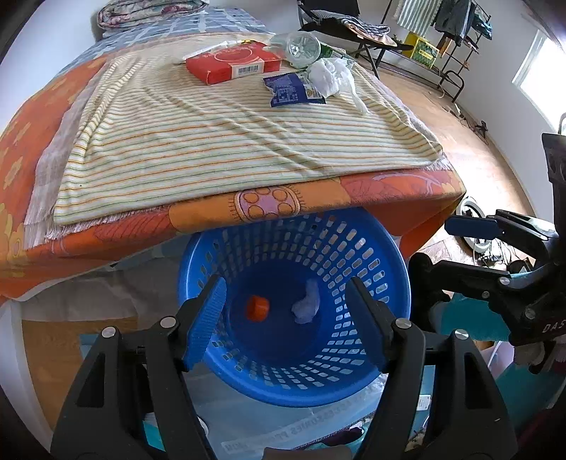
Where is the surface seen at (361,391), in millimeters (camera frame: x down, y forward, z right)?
(377, 355, 173)

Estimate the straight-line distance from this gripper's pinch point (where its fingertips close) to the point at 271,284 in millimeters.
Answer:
306

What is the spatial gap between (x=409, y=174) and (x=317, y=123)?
0.14 meters

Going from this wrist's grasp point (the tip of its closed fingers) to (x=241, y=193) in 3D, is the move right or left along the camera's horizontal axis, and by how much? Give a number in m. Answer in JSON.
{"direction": "left", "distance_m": 0.035}

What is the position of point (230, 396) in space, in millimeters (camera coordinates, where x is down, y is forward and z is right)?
(340, 316, -104)

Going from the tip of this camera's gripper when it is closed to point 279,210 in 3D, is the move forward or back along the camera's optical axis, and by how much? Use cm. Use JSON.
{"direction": "forward", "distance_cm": 5.1}

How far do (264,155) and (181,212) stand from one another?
9.3cm

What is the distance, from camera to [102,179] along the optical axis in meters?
0.15

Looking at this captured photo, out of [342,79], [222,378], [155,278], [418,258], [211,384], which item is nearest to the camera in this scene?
[222,378]

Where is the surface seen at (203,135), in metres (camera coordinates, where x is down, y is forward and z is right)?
(-0.088, 0.197, -0.080)

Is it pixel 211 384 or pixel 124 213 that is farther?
pixel 211 384

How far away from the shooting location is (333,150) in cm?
22.6

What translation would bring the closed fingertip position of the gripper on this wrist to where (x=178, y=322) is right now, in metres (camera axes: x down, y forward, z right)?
(0.003, -0.062, -0.039)

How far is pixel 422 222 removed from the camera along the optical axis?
386mm

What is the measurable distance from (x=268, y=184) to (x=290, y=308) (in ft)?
0.98

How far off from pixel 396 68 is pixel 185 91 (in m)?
2.43

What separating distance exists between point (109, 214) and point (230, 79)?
0.24 metres

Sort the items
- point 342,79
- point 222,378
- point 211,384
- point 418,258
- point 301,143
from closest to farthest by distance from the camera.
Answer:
point 222,378 → point 301,143 → point 342,79 → point 211,384 → point 418,258

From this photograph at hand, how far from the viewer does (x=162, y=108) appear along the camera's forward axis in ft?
0.67

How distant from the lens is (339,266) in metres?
0.35

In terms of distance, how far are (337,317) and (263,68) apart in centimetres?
44.4

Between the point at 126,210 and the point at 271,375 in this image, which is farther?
the point at 271,375

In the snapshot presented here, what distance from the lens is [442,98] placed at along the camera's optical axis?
1689mm

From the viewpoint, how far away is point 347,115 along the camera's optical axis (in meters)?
0.27

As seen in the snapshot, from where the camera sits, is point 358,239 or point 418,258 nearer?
point 358,239

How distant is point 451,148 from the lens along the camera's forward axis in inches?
40.89

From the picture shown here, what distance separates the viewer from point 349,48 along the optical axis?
1.56 meters
